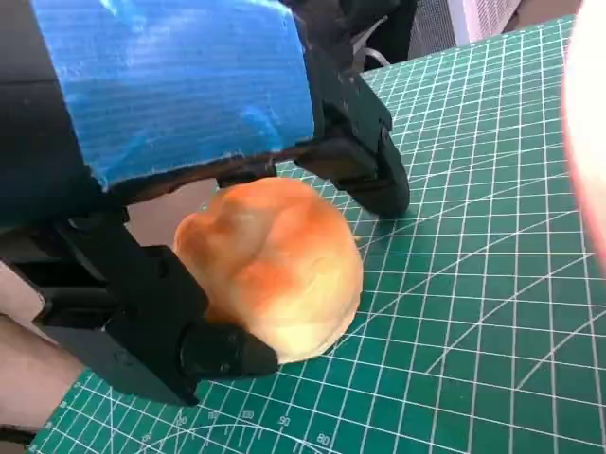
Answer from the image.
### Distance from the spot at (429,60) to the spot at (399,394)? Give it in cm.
23.3 cm

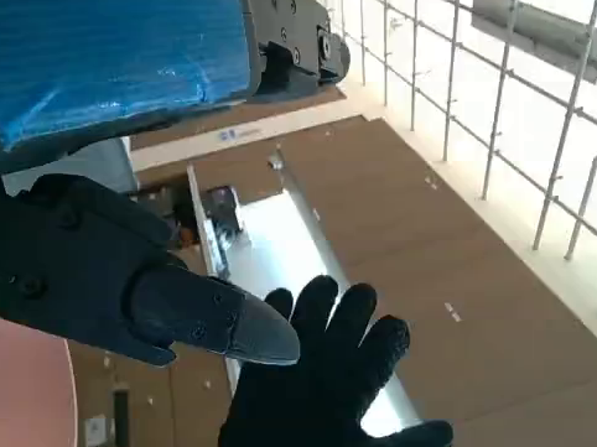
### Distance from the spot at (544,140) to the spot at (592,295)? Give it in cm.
98.7 cm

